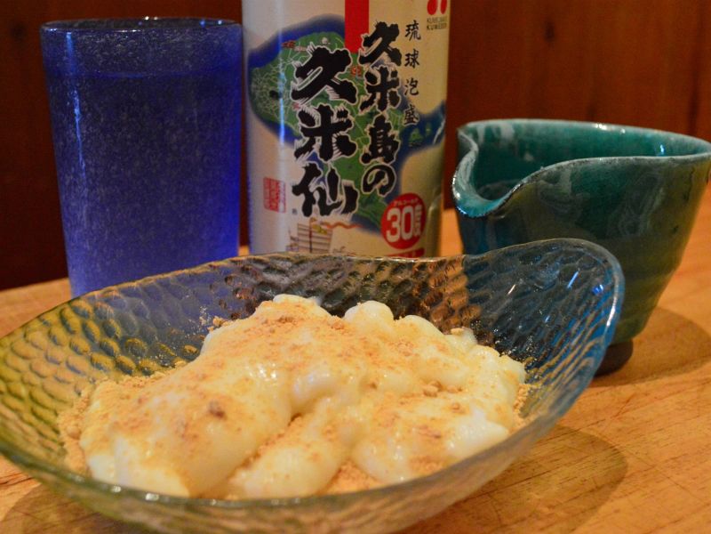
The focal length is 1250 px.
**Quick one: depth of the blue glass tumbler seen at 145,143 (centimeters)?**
In camera coordinates, the blue glass tumbler seen at 145,143 has a depth of 46.7 cm.

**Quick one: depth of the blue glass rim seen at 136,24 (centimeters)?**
In camera coordinates, the blue glass rim seen at 136,24 has a depth of 49.2 cm.

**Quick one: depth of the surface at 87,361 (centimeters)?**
In camera coordinates, the surface at 87,361 has a depth of 40.1 cm.

